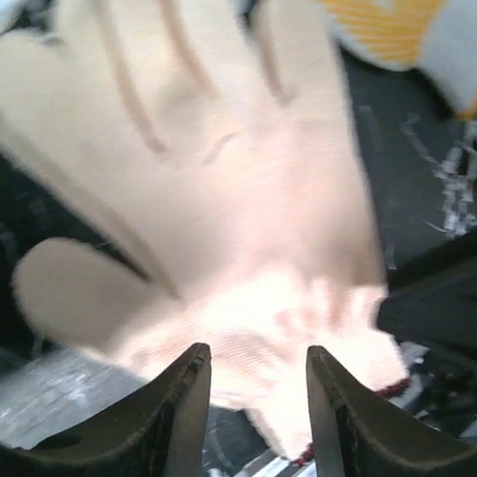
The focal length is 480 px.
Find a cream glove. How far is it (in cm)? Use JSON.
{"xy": [200, 142], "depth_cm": 17.9}
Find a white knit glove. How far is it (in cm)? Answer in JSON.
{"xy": [456, 41], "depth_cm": 25.5}
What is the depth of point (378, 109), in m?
0.245
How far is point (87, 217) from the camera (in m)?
0.167
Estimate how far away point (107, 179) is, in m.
0.164
